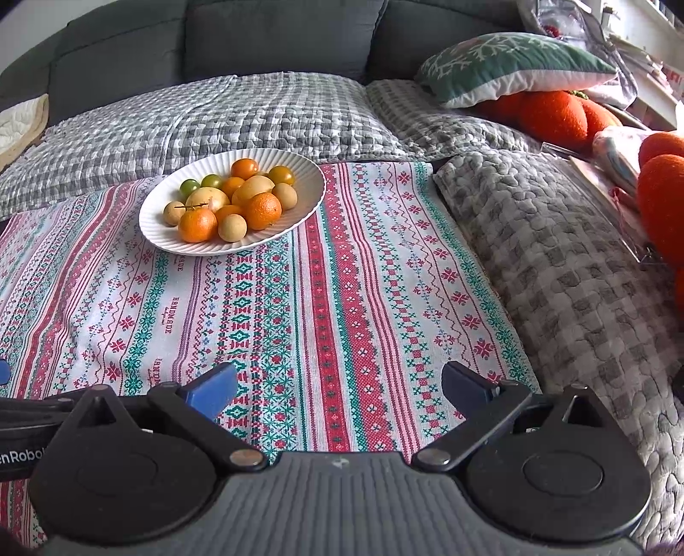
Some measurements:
Looking through the camera, the patterned cloth seen at (342, 299) is about 27 cm away.
Looking through the camera, the white ribbed plate seen at (308, 188) is about 34 cm away.
Looking through the camera, the dark sofa seen at (278, 38) is about 65 cm away.
Looking through the camera, the green cushion seen at (508, 64) is about 37 cm away.
Looking through the camera, the spot at (503, 298) is about 29 cm away.
Looking through the camera, the spot at (445, 412) is about 21 cm away.
